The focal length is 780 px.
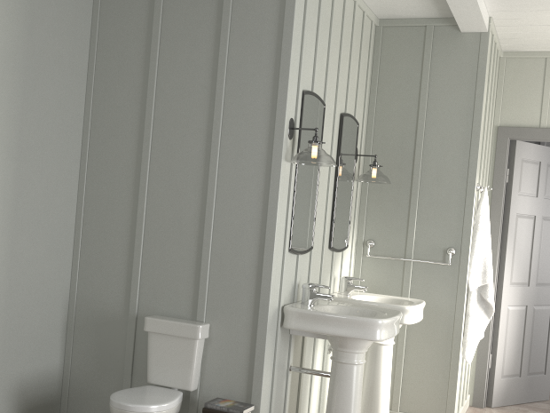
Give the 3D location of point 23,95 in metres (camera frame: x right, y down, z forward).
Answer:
(-1.24, -0.55, 3.79)

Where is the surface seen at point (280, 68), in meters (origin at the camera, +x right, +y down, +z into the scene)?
(0.03, -0.68, 3.92)

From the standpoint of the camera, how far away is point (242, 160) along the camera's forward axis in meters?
3.98

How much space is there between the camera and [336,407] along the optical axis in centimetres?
413

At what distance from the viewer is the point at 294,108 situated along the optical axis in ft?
13.3

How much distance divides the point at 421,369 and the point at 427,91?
6.17 ft

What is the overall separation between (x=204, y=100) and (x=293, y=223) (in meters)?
0.79

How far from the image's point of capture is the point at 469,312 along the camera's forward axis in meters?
5.43

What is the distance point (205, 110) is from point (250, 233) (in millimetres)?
683

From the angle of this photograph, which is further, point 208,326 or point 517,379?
point 517,379

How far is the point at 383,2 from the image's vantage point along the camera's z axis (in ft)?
16.8

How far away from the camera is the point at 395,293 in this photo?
18.0ft

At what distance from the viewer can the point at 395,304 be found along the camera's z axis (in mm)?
5134

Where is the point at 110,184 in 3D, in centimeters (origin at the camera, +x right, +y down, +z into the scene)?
(-90, -12, 424)

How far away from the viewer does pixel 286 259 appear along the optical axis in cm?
409

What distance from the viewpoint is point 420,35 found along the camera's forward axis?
549 centimetres

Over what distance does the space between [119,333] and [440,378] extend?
7.62 ft

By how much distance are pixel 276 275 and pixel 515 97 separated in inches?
124

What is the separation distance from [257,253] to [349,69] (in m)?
1.61

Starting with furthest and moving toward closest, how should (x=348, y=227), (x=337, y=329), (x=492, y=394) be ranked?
(x=492, y=394) → (x=348, y=227) → (x=337, y=329)

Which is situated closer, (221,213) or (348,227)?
(221,213)

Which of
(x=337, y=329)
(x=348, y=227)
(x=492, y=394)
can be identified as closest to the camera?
(x=337, y=329)

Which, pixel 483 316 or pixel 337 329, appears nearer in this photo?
pixel 337 329
